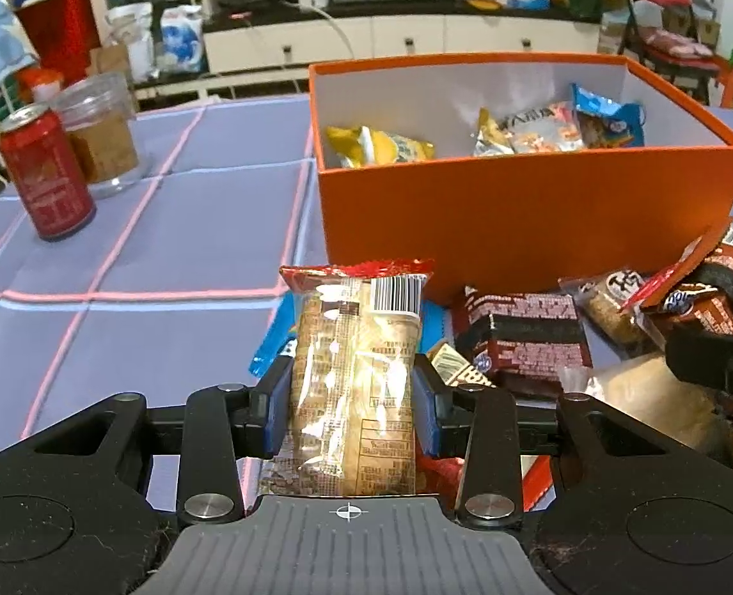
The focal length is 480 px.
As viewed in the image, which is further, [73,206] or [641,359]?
[73,206]

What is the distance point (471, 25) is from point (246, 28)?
2.442 ft

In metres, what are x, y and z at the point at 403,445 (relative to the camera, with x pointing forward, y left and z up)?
(0.130, -0.011, -0.042)

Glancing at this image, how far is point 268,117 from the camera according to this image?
498 millimetres

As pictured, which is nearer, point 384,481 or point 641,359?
point 384,481

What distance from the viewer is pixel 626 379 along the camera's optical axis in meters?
0.21

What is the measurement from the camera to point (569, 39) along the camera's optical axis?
1.36m

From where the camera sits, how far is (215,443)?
8.2 centimetres

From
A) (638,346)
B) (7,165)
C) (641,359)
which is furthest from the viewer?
(7,165)

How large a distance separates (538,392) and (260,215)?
0.824 ft

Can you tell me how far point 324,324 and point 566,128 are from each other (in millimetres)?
260

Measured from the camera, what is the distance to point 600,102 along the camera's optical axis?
334 mm

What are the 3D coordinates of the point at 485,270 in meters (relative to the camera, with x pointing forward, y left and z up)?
(0.267, -0.068, 0.015)

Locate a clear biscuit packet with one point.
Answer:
[355,367]

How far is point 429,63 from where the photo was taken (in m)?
0.34

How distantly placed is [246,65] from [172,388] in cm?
148.2

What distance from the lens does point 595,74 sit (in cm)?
35.1

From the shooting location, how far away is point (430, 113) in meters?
0.37
